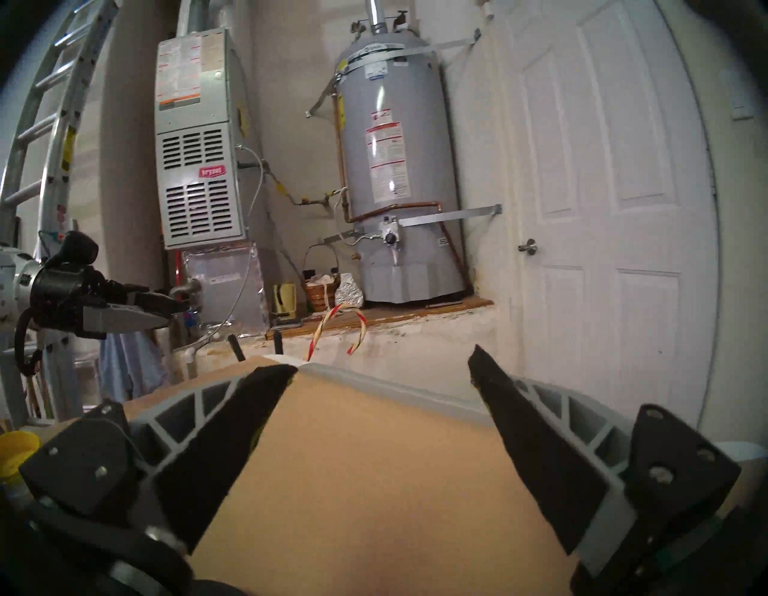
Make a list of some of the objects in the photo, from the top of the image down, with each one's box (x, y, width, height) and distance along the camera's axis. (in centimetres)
- white door: [494, 0, 224, 424]; 77.4 cm
- gray water heater: [336, 2, 129, 301]; 140.6 cm
- brown wicker basket: [302, 244, 38, 68]; 158.7 cm
- silver foil object: [334, 273, 30, 35]; 162.9 cm
- blue towel: [99, 331, 69, 72]; 88.6 cm

